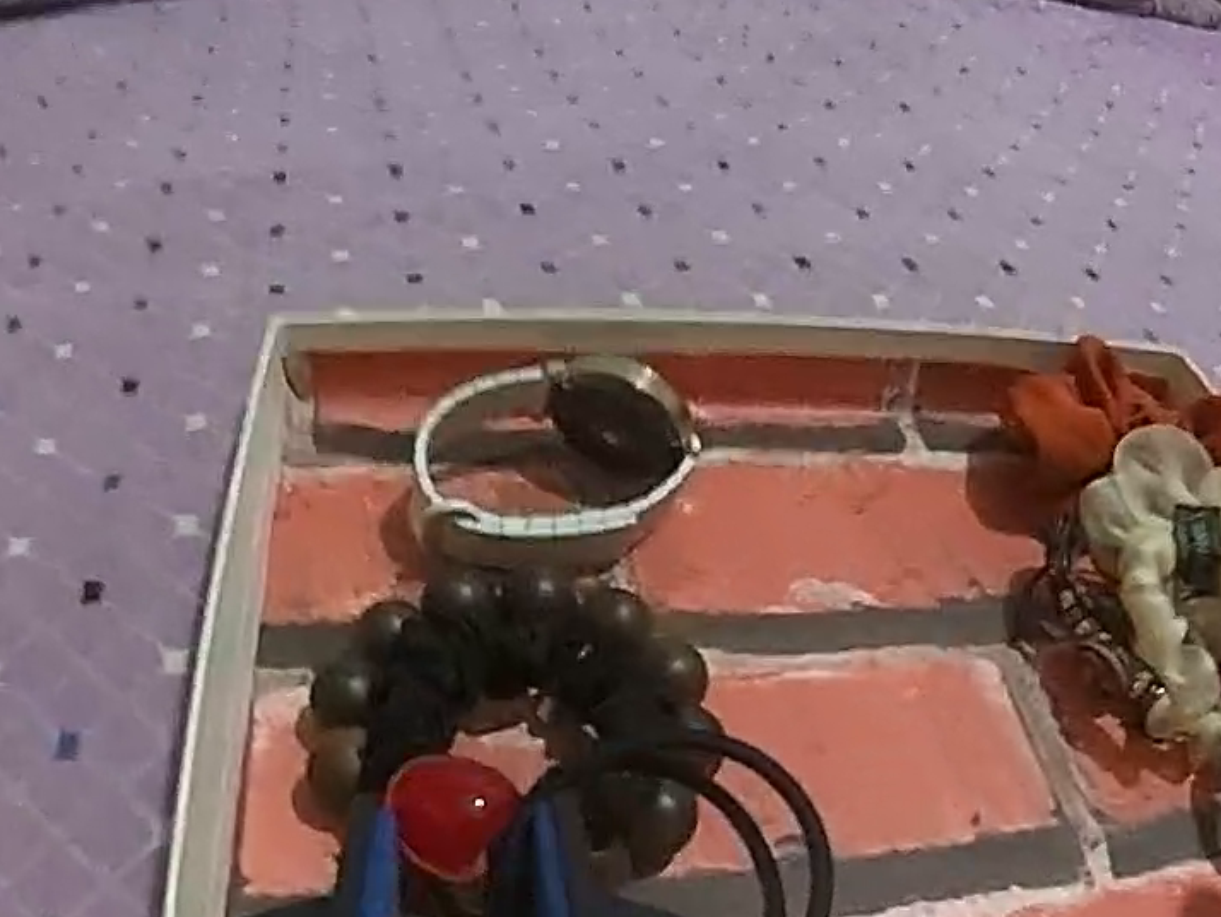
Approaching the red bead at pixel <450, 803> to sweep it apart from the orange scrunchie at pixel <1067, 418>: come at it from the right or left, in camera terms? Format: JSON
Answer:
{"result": "right"}
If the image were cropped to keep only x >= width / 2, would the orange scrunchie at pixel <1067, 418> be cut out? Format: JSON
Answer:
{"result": "no"}
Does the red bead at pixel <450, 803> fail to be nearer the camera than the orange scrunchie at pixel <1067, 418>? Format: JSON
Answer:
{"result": "no"}
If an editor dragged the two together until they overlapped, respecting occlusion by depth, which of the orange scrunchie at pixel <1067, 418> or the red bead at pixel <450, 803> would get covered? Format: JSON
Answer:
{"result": "the orange scrunchie"}
